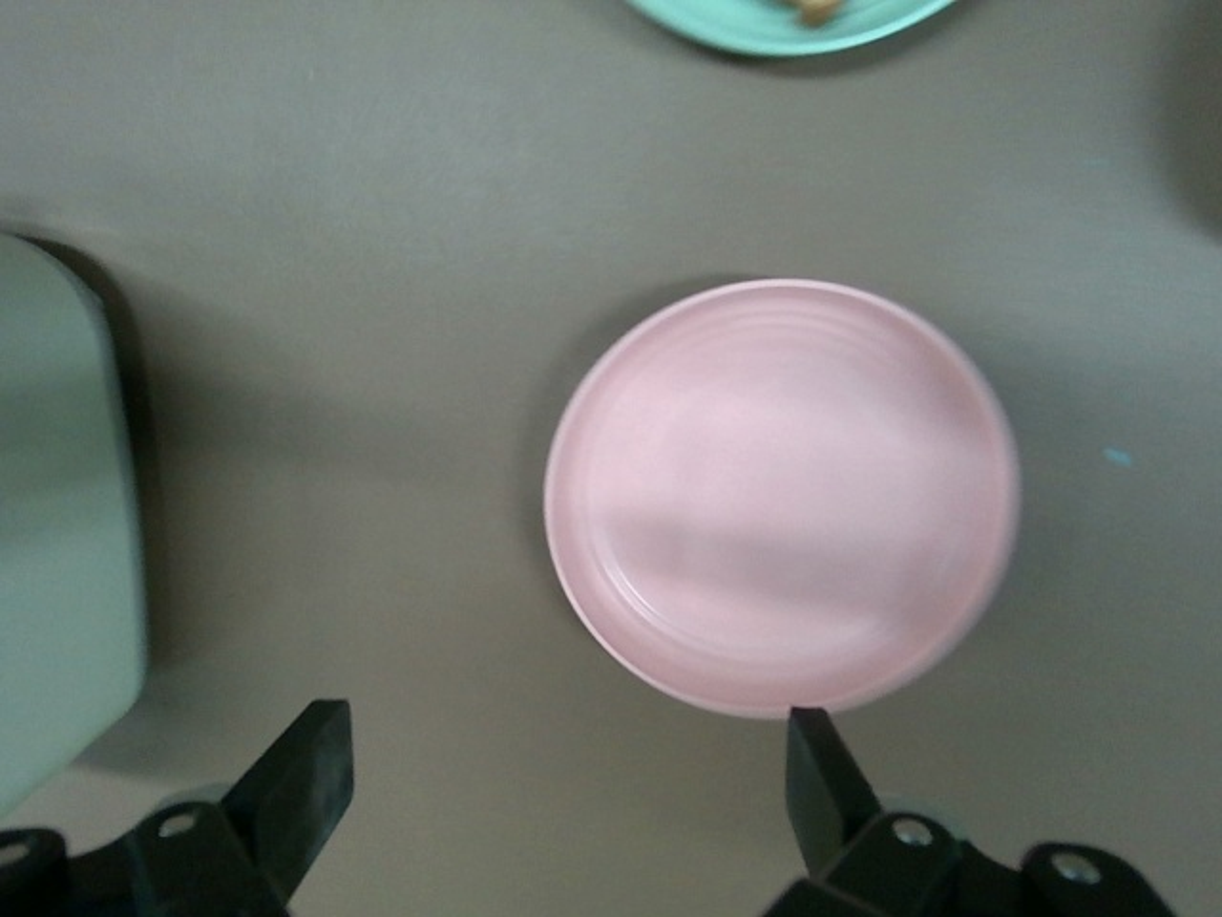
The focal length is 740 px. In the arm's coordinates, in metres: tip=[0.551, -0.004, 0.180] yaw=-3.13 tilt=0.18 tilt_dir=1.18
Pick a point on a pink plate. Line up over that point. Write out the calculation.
Pink plate: at (783, 501)
Where the gripper would land: (622, 501)
Gap right in the picture ≈ 0.074 m
Gap up in the picture ≈ -0.001 m
Picture right, in the arm's axes = (cos(yaw), sin(yaw)) = (cos(-3.13), sin(-3.13)) = (-1.000, -0.012)
Picture up, in the arm's axes = (-sin(yaw), cos(yaw)) = (0.012, -1.000)
Move = gap right · picture right + gap up · picture up = 0.074 · (-1.000, -0.012) + (-0.001) · (0.012, -1.000) = (-0.074, 0.000) m
Goal = tip + move = (0.551, -0.004) + (-0.074, 0.000) = (0.477, -0.004) m
Length of the move = √((-0.074)² + 0.000²) = 0.074 m
Lined up already (within 0.02 m)? 0.074 ≥ 0.02, so no
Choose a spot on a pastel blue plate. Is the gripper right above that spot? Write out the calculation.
Pastel blue plate: at (850, 29)
Where the gripper would land: (622, 501)
Gap right in the picture ≈ 0.090 m
Gap up in the picture ≈ 0.189 m
Picture right, in the arm's axes = (cos(yaw), sin(yaw)) = (cos(-3.13), sin(-3.13)) = (-1.000, -0.012)
Picture up, in the arm's axes = (-sin(yaw), cos(yaw)) = (0.012, -1.000)
Move = gap right · picture right + gap up · picture up = 0.090 · (-1.000, -0.012) + 0.189 · (0.012, -1.000) = (-0.088, -0.190) m
Goal = tip + move = (0.551, -0.004) + (-0.088, -0.190) = (0.463, -0.194) m
Length of the move = √((-0.088)² + (-0.190)²) = 0.209 m
Lined up (within 0.02 m)? 0.209 ≥ 0.02, so no
